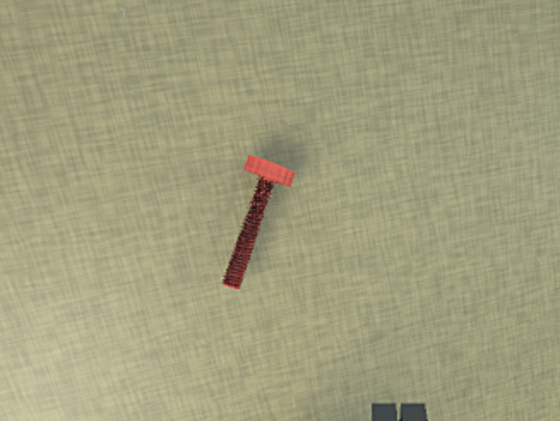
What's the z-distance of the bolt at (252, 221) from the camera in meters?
approximately 0.292 m
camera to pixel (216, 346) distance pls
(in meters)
approximately 0.313 m
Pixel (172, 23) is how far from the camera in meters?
approximately 0.302 m
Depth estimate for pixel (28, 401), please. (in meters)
approximately 0.304 m
